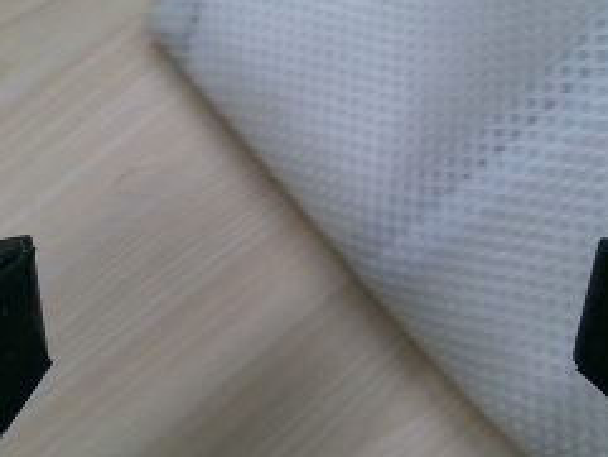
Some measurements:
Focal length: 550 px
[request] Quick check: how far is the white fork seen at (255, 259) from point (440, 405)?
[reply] white fork not visible
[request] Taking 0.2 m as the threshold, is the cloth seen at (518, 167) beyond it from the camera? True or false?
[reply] false
